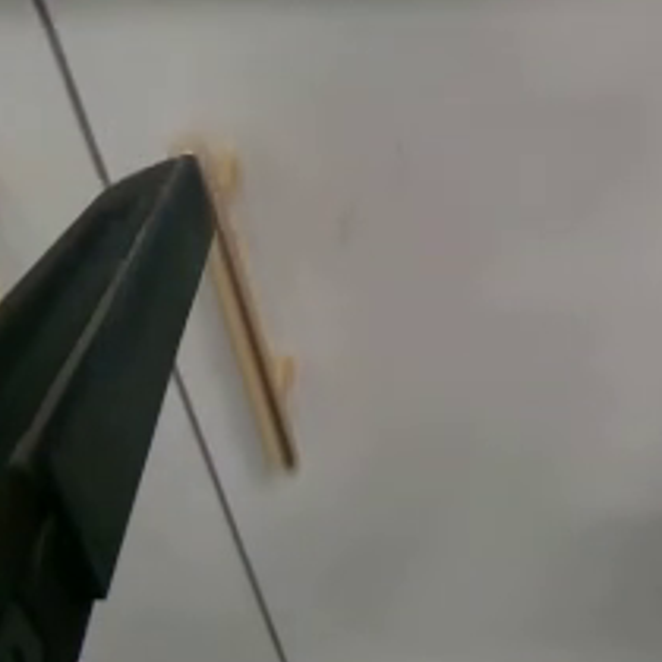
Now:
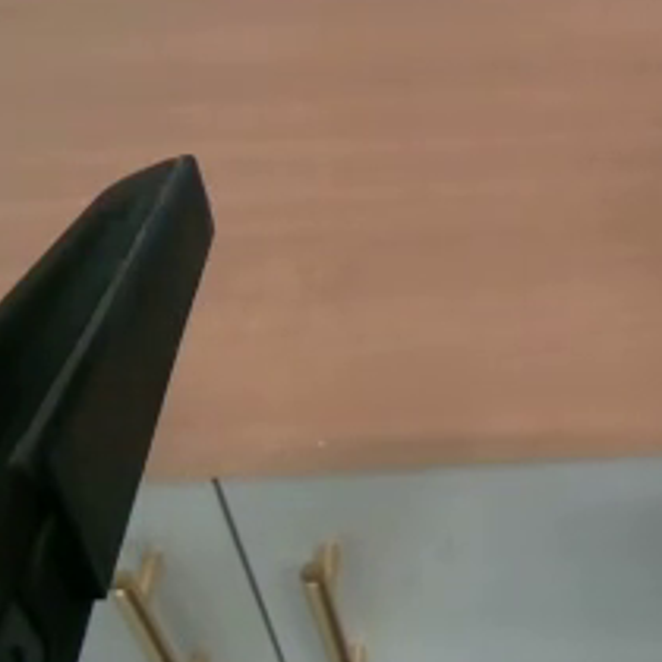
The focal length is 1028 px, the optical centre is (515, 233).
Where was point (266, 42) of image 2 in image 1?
out of view
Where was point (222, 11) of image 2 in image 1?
out of view
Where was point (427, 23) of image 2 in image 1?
out of view
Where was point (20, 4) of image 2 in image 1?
out of view
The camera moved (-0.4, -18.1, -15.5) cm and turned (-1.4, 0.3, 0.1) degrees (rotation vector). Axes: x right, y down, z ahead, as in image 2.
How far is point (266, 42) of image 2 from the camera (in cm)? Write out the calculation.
Match in image 1: out of view, so can't triangulate
Depth by eye: about 62.3 cm
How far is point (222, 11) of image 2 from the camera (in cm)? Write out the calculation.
Match in image 1: out of view, so can't triangulate
Depth by eye: about 65.4 cm
